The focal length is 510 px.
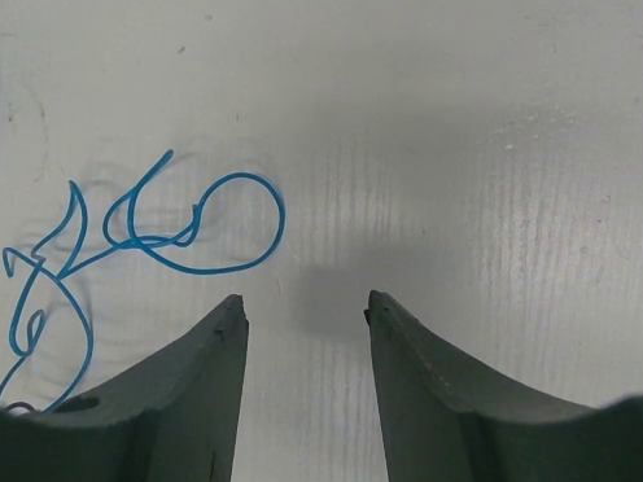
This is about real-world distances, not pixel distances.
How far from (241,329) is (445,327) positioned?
81mm

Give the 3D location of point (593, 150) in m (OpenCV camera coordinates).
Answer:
(0.091, -0.030, 0.170)

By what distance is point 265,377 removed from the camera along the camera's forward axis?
19.9 cm

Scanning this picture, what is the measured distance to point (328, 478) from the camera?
0.196 meters

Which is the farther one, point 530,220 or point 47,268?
point 47,268

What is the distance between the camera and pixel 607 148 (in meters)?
0.169

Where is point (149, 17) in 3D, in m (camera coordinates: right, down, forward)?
(-0.069, -0.090, 0.202)

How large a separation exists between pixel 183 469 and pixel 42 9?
0.214m

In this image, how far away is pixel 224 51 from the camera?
0.196 meters

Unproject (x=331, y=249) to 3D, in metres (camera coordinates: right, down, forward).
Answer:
(0.004, 0.003, 0.191)

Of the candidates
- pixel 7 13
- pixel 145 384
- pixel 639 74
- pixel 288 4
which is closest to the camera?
pixel 145 384

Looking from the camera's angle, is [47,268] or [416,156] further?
[47,268]

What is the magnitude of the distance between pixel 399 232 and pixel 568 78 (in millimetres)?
77

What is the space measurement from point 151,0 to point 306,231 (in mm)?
113

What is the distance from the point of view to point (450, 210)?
0.594ft

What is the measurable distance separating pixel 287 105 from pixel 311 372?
0.337 ft

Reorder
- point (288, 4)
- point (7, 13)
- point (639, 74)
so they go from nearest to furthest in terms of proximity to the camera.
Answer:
point (639, 74)
point (288, 4)
point (7, 13)

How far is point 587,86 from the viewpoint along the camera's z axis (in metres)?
0.170

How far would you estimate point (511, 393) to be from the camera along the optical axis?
77 mm

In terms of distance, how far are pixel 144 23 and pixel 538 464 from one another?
0.210 m

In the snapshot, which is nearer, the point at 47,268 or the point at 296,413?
the point at 296,413

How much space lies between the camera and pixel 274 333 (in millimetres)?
197

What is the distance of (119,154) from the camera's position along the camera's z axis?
208 millimetres
